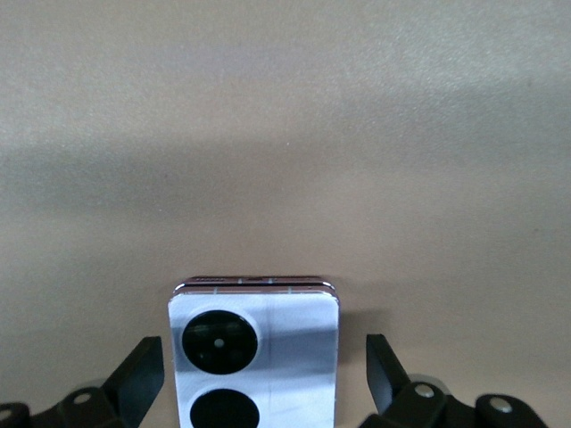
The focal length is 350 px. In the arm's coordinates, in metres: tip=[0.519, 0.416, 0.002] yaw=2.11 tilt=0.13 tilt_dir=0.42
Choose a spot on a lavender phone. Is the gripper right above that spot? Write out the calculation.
Lavender phone: at (254, 357)
Going straight down, the gripper lands at: (264, 341)
Error right in the image ~ -0.003 m
Error up in the image ~ 0.003 m
Image right, in the arm's axes = (cos(yaw), sin(yaw)) = (cos(2.11), sin(2.11)) = (-0.513, 0.858)
Image up, in the arm's axes = (-sin(yaw), cos(yaw)) = (-0.858, -0.513)
Move = error right * image right + error up * image up = -0.003 * (-0.513, 0.858) + 0.003 * (-0.858, -0.513) = (-0.001, -0.004) m
Goal = tip + move = (0.519, 0.416) + (-0.001, -0.004) = (0.518, 0.412) m
Length of the move = sqrt((-0.001)**2 + (-0.004)**2) = 0.004 m
Lined up (within 0.02 m)? 0.004 < 0.02, so yes
